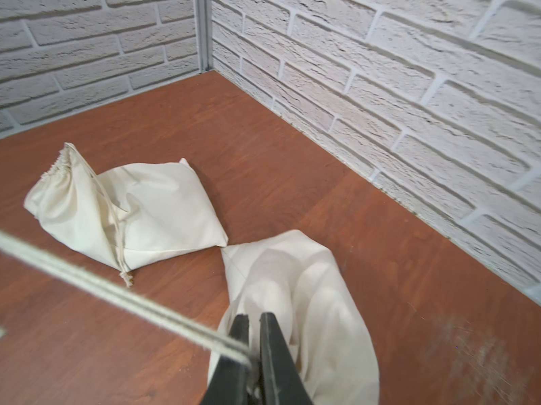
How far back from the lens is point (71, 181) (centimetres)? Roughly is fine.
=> Its depth is about 30 cm.
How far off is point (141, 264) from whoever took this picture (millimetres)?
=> The depth is 318 mm.
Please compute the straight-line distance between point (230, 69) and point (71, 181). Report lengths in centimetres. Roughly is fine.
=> ~55 cm
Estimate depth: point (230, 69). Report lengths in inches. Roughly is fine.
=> The camera is 27 in from point (230, 69).
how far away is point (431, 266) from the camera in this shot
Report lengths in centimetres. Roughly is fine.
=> Roughly 41 cm.
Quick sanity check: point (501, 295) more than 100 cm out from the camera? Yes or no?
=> no
